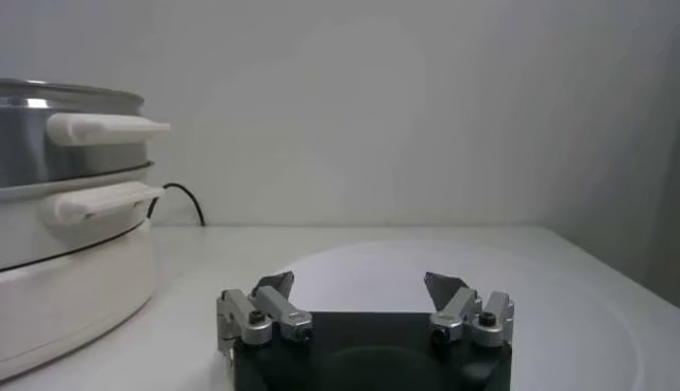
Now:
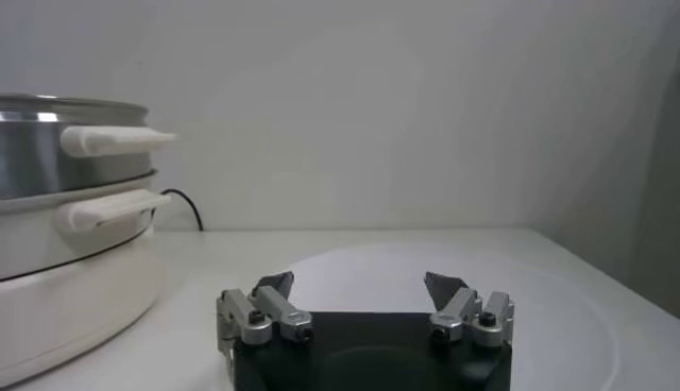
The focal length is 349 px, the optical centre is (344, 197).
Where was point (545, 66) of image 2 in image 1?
[558, 57]
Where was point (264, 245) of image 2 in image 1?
[265, 241]
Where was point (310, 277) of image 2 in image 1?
[310, 276]
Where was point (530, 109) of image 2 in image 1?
[542, 103]
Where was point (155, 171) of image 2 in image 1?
[151, 163]
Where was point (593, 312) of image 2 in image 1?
[610, 315]
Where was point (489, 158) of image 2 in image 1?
[498, 154]
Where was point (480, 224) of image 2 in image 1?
[488, 222]
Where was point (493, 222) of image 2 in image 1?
[501, 220]
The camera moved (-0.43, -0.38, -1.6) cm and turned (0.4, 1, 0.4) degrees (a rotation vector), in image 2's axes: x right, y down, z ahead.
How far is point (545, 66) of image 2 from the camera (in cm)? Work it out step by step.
Same point in image 1: (558, 57)
Lens distortion: small
Without the rotation = (558, 57) rotated by (-0.4, -1, -0.4) degrees = (548, 60)
Shift in y = 60 - 66 = -6 px, too small to triangulate
Estimated depth ≈ 58.3 cm
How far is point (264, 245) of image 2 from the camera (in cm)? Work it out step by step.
Same point in image 1: (265, 241)
Lens distortion: small
Without the rotation = (265, 241) rotated by (-0.4, -1, -0.4) degrees = (259, 244)
Shift in x = 259 - 264 = -5 px, too small to triangulate
Estimated depth ≈ 59.2 cm
